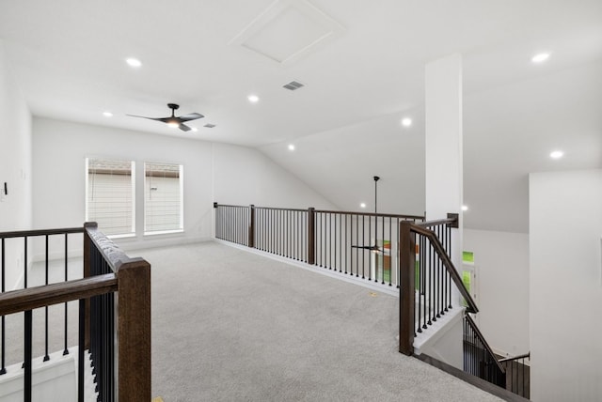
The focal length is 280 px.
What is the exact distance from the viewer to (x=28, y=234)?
2082mm

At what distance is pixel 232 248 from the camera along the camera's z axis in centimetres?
661

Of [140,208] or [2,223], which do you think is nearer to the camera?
[2,223]

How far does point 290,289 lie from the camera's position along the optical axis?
380 centimetres

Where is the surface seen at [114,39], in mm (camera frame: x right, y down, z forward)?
(-1860, -1607, 2775)

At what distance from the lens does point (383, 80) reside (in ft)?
12.2

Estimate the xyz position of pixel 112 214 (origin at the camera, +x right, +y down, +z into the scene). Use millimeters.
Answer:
(-4178, 302, 6172)

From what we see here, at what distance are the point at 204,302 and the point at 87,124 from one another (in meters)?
5.02

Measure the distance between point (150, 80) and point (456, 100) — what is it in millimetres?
3812

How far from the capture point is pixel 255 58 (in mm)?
3156

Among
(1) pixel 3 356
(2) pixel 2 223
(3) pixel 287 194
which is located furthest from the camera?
(3) pixel 287 194

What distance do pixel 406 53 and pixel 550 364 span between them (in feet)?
20.0

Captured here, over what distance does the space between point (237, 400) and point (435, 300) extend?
2413 mm

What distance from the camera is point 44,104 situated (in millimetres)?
4625

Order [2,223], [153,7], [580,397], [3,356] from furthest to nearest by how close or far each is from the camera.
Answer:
[580,397]
[2,223]
[153,7]
[3,356]

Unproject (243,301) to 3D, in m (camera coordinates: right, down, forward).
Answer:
(-0.70, 1.22, 3.38)

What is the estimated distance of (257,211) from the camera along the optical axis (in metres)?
6.74

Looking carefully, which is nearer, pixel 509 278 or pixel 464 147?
pixel 464 147

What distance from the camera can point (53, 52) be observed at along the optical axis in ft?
9.84

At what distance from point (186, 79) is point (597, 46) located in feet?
15.3

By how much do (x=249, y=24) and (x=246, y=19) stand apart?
68 mm

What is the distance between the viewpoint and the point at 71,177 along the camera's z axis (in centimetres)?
566
